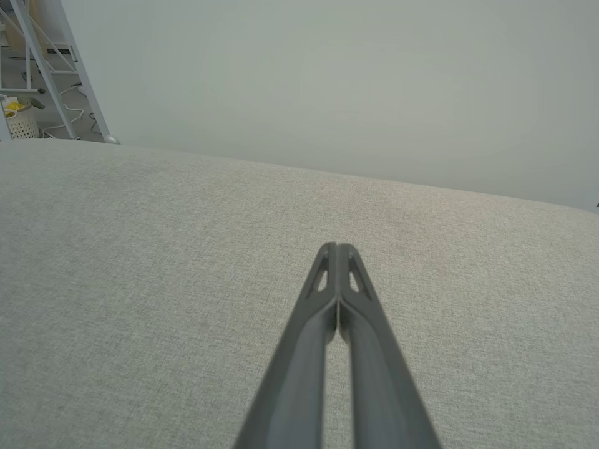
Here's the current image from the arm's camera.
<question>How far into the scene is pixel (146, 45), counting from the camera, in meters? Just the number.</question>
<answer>0.638</answer>
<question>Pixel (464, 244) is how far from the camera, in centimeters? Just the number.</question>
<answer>31.8</answer>
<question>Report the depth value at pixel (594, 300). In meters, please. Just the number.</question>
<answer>0.262</answer>
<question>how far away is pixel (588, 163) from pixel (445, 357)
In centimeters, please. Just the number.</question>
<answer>54.3</answer>
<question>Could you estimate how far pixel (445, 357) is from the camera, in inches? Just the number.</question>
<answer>8.6</answer>
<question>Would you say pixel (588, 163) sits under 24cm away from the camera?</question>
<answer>No.</answer>
